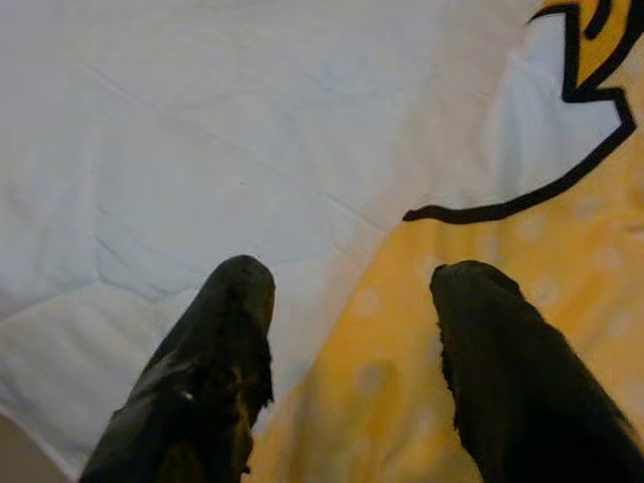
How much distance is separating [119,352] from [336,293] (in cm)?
9.7

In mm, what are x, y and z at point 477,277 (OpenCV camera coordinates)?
(35, 9, 87)

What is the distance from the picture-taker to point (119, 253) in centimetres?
18.3

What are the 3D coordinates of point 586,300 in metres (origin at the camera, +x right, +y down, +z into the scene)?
(0.100, 0.025, 0.149)

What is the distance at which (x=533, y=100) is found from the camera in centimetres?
16.1

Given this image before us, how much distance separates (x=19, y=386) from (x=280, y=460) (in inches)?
5.15

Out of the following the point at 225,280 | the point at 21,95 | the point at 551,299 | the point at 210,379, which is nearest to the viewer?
the point at 210,379

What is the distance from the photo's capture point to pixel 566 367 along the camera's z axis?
0.202ft

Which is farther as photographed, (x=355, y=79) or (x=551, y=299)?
(x=355, y=79)

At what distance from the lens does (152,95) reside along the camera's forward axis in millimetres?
219

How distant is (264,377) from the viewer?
79 millimetres

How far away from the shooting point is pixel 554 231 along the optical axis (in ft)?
0.531

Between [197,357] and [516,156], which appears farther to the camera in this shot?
[516,156]

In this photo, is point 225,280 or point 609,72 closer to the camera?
point 225,280

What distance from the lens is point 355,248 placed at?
0.184 meters

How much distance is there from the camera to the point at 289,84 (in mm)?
227

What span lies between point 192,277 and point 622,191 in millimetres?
183

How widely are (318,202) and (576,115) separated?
0.114 meters

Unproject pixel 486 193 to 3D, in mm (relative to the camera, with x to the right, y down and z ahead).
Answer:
(70, -17, 167)

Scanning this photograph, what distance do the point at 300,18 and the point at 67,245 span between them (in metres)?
0.183

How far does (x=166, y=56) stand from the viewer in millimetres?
231

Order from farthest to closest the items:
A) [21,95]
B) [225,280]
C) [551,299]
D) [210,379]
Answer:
[21,95]
[551,299]
[225,280]
[210,379]

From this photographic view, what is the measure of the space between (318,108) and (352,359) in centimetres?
13.4
